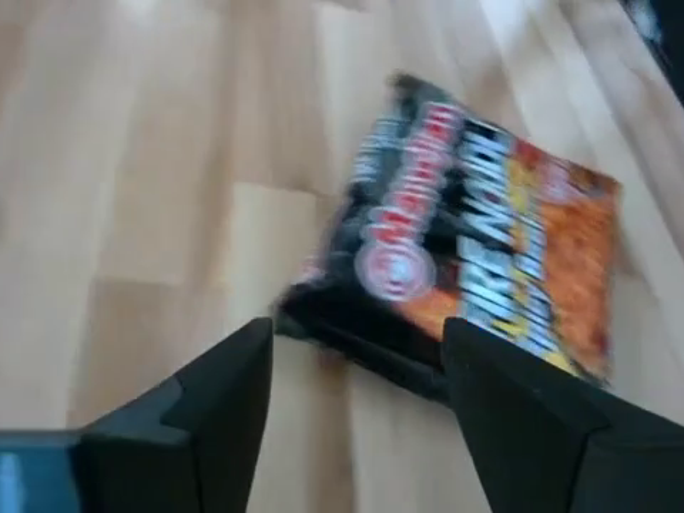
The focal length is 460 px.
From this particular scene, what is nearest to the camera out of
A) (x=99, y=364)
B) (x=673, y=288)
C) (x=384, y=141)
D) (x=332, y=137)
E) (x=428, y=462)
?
(x=99, y=364)

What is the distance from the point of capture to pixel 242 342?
0.288ft

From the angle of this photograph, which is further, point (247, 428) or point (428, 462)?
point (428, 462)

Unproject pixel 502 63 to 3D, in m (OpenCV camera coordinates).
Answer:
(0.107, -0.129, 0.314)

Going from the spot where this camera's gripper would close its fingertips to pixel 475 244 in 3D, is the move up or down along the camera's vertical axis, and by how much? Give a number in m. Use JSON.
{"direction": "up", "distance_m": 0.024}

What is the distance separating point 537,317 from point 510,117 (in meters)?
0.162

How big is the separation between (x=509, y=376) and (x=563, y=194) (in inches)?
5.99

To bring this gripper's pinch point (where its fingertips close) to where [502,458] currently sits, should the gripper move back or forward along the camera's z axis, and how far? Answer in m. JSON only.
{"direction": "back", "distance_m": 0.029}

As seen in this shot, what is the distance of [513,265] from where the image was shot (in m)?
0.174

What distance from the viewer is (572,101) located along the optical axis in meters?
0.323

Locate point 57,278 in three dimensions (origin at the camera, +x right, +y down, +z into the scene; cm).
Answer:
(-9.2, 0.7, 14.4)

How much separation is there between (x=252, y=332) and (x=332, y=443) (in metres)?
0.075

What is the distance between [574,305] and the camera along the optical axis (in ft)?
0.579

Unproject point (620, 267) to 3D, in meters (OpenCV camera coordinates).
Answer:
(0.149, 0.006, 0.253)

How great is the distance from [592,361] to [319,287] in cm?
10.2

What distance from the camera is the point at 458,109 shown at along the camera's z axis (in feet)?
0.677

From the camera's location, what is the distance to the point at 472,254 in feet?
0.555

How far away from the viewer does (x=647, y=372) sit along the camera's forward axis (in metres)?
0.221

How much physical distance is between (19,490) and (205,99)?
7.63 inches

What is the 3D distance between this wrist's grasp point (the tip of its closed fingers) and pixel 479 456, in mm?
35

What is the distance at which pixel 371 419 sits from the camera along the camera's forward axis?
160 millimetres

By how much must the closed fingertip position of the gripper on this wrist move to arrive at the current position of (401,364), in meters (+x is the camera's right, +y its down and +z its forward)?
(0.014, 0.016, 0.044)

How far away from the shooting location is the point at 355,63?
0.840 feet

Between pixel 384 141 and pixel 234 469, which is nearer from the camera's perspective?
pixel 234 469

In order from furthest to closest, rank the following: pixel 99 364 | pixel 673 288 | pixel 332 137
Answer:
pixel 673 288 > pixel 332 137 > pixel 99 364

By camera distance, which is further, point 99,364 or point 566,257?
point 566,257

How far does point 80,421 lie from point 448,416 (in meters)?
0.123
